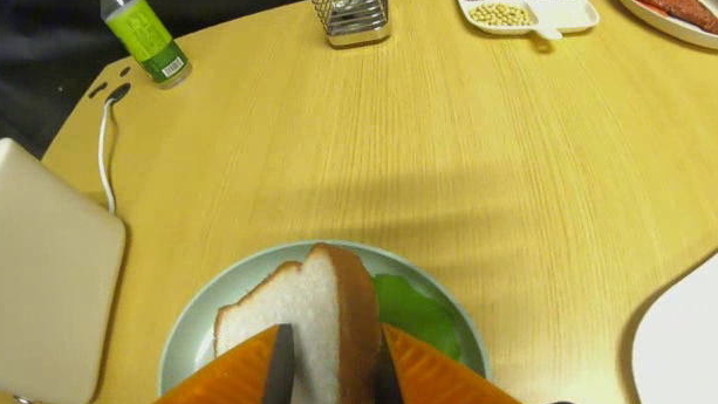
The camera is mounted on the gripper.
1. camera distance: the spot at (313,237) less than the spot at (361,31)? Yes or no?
yes
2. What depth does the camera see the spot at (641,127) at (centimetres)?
The estimated depth of the spot at (641,127) from the camera is 25.1 centimetres.
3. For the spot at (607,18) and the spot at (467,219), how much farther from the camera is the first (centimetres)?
Compared with the spot at (467,219), the spot at (607,18) is farther from the lens by 6.8 centimetres.
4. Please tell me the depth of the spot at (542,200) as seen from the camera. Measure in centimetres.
The z-distance from the camera to the spot at (542,200) is 24.9 centimetres.
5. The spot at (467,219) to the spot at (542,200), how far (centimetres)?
The distance separating the spot at (467,219) and the spot at (542,200) is roughly 5.7 centimetres.
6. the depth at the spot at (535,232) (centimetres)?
The z-distance from the camera to the spot at (535,232) is 23.9 centimetres.
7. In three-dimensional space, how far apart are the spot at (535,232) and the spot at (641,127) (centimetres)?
The distance of the spot at (535,232) from the spot at (641,127) is about 14.9 centimetres.
